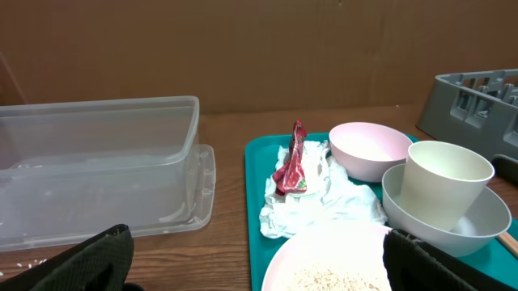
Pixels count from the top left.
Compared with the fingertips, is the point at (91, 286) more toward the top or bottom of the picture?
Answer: Bottom.
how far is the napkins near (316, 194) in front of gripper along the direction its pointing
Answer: 7.9 inches.
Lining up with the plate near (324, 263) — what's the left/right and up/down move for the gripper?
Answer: Right 2.6 inches and down 5.9 inches.
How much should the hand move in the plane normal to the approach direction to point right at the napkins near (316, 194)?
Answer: Right 2.8 inches and down 5.0 inches.
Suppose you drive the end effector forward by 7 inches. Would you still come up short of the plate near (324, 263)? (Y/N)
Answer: N.
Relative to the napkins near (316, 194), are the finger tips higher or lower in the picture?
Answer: Lower.
